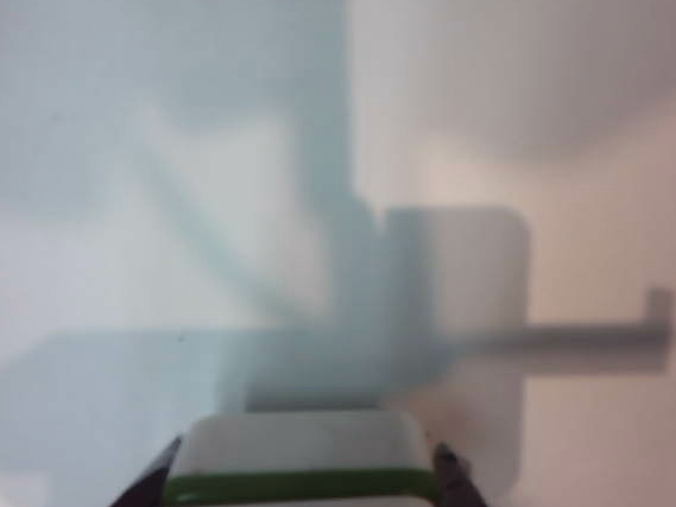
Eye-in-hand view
- closest to lens, the surface at <270, 399> or the tile seen at <298, 435>: tile seen at <298, 435>
- the surface at <409, 261> depth estimate (centimeters): 11.0
- the tile seen at <298, 435> → the surface at <358, 44> length (centimeters): 7.2
- the surface at <406, 76> range from camera (centimeters): 10.2
- sensor-to-surface at <494, 13> distance (centimeters): 10.0
